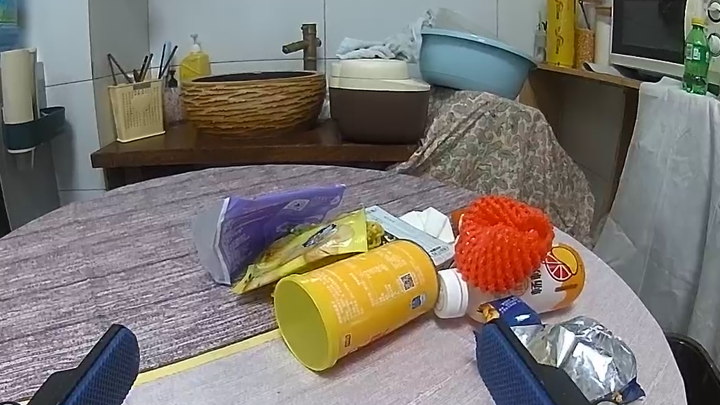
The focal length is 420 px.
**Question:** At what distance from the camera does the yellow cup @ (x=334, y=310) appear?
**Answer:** 262 mm

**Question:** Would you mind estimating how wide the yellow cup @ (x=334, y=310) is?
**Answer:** 60 mm

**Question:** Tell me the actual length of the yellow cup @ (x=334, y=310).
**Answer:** 123 mm

